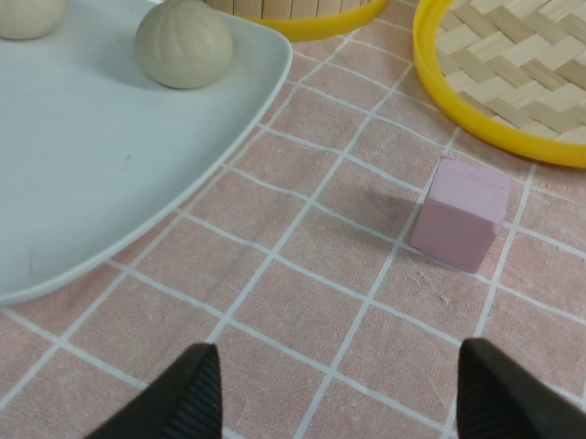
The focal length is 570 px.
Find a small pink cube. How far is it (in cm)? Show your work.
Location: (463, 212)
Edge pixels: (444, 262), (481, 166)
Apparent size = √((481 - 444)² + (262 - 166)²) = 103 px
Real size ≈ 4.8 cm
Depth = focal length · real size / apparent size = 570 · 4.8 / 103 = 26.6 cm
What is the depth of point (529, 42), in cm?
39.3
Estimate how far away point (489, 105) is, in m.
0.353
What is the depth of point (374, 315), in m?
0.245
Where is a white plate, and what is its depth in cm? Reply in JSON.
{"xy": [58, 151], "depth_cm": 27.9}
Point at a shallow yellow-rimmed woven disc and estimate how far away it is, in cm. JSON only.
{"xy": [566, 77], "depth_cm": 37.0}
